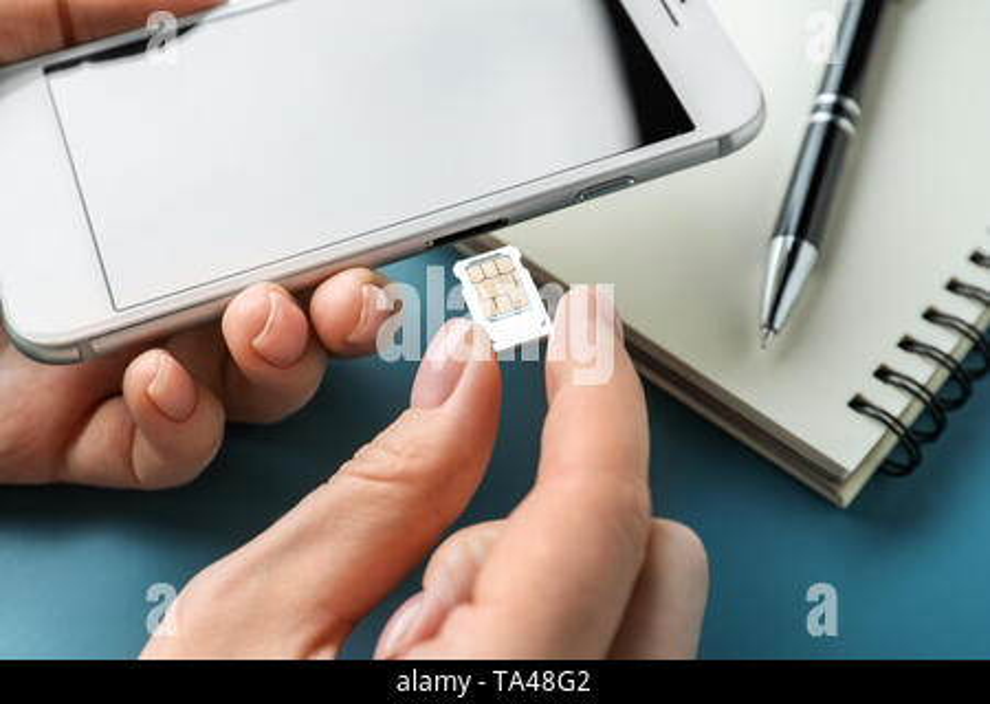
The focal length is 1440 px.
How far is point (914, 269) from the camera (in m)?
0.246
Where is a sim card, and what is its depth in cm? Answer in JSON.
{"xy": [504, 298], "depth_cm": 21.4}
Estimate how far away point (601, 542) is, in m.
0.184
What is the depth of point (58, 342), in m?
0.219
